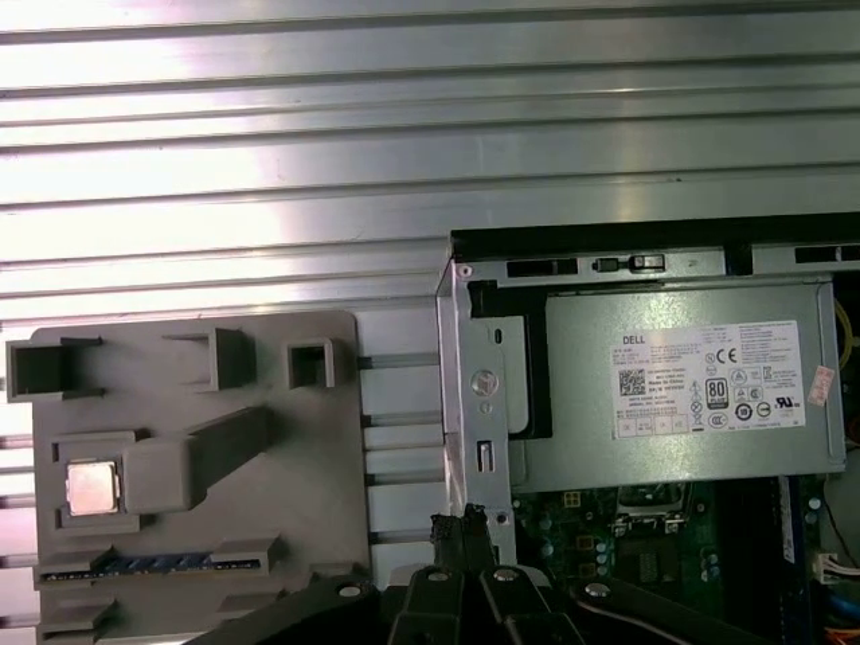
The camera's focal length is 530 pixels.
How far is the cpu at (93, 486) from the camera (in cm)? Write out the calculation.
Actual size ≈ 3.5 cm
Opposite edges: (93, 460), (93, 513)
Size in the image = 513 − 460 = 53 px
Distance = focal length × actual size ÷ size in the image = 530 × 3.5 ÷ 53 = 35.0 cm
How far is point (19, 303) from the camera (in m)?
0.365
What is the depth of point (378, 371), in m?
0.368
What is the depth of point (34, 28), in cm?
37.1
